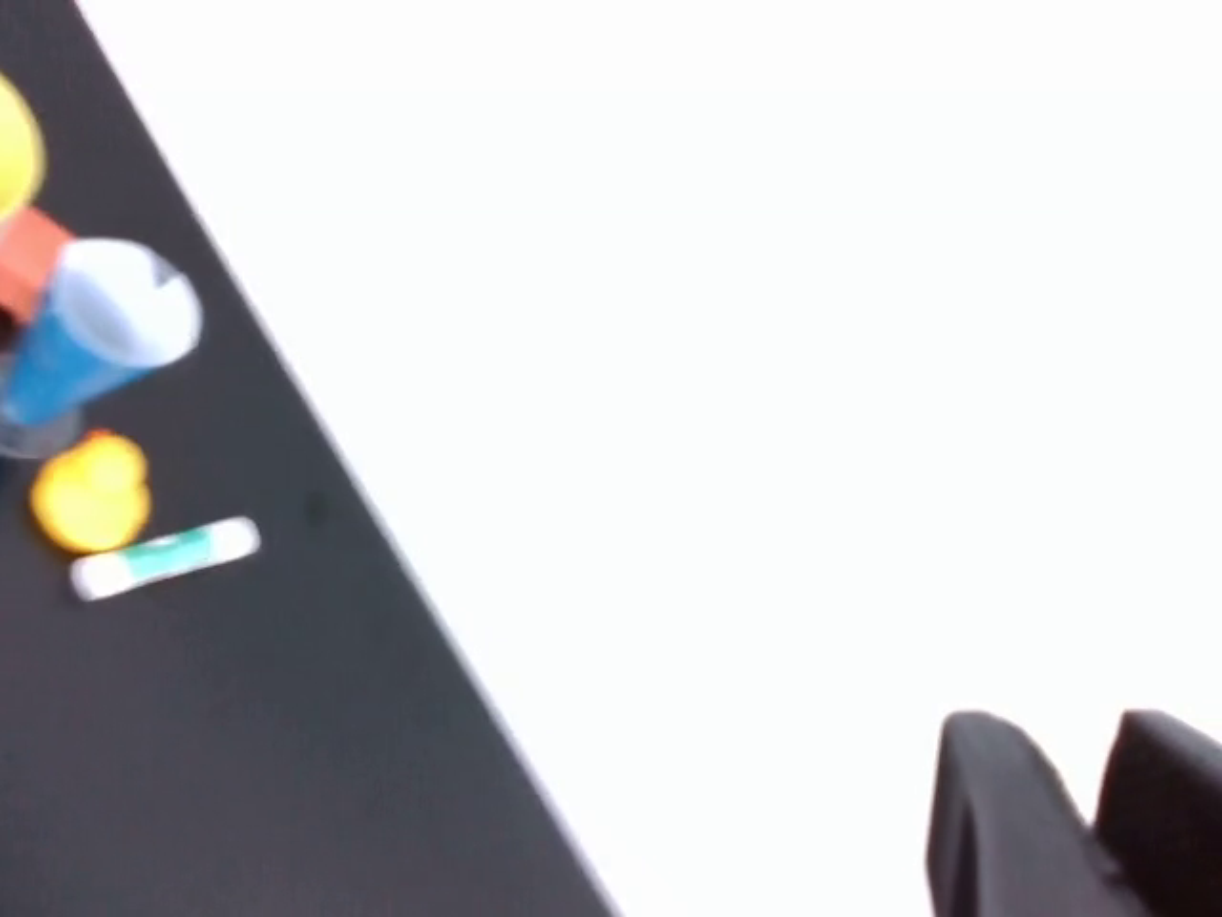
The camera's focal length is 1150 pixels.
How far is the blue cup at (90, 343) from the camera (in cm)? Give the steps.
True size ≈ 5.5 cm
Edge pixels: (55, 269), (112, 388)
Apparent size = sqrt((112 - 55)^2 + (388 - 269)^2) = 132 px
Distance from the camera = focal length * true size / apparent size = 1150 * 5.5 / 132 = 47.9 cm
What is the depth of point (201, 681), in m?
0.592
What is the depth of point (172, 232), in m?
0.653
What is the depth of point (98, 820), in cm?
53.5
